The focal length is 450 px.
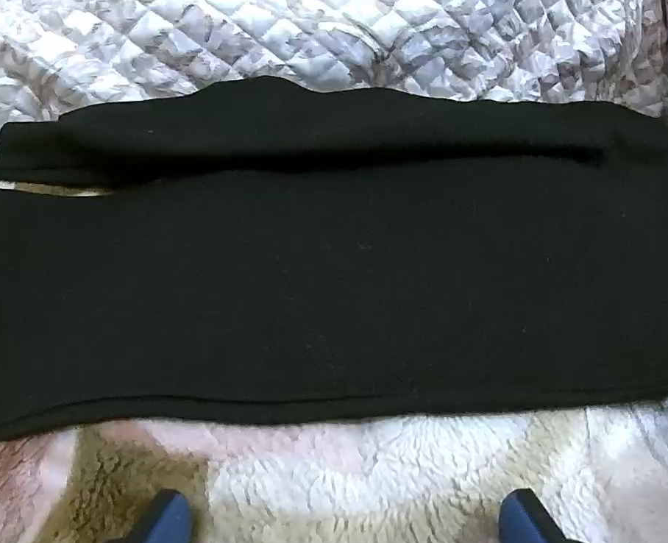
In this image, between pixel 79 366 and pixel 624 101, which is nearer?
pixel 79 366

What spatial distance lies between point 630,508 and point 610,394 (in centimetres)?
4.1

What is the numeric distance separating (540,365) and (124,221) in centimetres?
19.7

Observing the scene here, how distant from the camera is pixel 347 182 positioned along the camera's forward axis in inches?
9.54

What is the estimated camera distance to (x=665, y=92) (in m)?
0.441

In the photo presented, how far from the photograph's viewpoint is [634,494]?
0.107 meters

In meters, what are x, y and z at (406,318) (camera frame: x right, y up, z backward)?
(0.025, -0.016, -0.156)

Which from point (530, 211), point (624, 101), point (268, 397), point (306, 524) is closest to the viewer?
point (306, 524)

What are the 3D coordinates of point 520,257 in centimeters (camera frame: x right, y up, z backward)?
(7.9, 0.8, -18.3)

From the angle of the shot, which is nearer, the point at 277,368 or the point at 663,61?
the point at 277,368

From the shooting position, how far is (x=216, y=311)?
160mm

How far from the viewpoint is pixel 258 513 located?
0.345 ft

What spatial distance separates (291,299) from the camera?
166 millimetres

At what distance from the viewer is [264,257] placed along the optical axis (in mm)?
188

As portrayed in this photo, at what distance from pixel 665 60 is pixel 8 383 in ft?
2.239

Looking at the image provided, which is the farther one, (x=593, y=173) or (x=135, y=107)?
(x=135, y=107)

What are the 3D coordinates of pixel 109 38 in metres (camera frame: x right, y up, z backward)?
(-0.201, 0.226, -0.342)

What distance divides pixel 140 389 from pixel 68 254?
0.331 feet

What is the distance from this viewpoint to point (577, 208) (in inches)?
8.66

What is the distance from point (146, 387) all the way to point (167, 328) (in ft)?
0.087

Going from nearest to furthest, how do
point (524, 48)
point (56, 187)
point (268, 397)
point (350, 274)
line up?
point (268, 397) < point (350, 274) < point (56, 187) < point (524, 48)

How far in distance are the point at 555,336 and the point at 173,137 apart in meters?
0.226

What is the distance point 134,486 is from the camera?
0.109m
